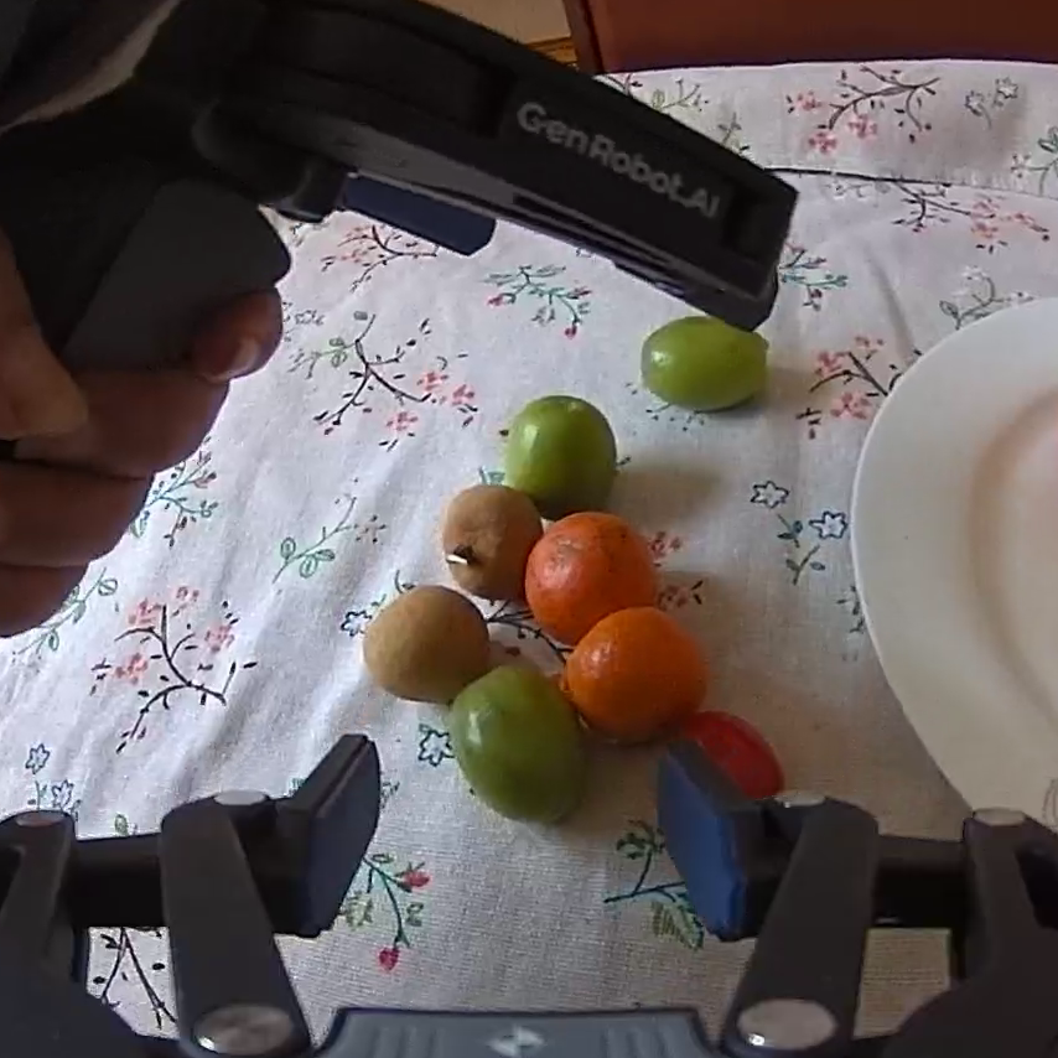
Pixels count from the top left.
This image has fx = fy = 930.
Operator: how far away is the green fruit at (x=515, y=734) from the camera in this shot
Robot: roughly 0.189 meters
Operator: Report the depth value at the white plate.
Robot: roughly 0.190 meters
Operator: Width of the green fruit at (x=515, y=734) please.
Robot: roughly 0.026 meters
Operator: Distance from the green fruit at (x=515, y=734) to the white plate at (x=1005, y=638)?
Robot: roughly 0.114 meters
